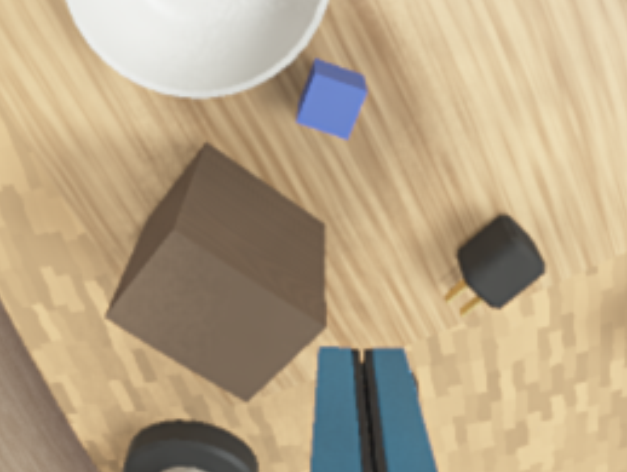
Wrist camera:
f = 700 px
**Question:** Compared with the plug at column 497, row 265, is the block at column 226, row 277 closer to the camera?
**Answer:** Yes

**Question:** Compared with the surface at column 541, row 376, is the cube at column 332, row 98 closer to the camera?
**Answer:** Yes

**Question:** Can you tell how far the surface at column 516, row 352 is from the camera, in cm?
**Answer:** 40.3 centimeters

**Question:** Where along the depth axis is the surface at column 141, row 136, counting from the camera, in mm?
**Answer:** 333 millimeters

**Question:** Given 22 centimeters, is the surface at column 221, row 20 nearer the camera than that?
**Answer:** No

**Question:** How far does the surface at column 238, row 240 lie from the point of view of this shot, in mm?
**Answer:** 286 millimeters

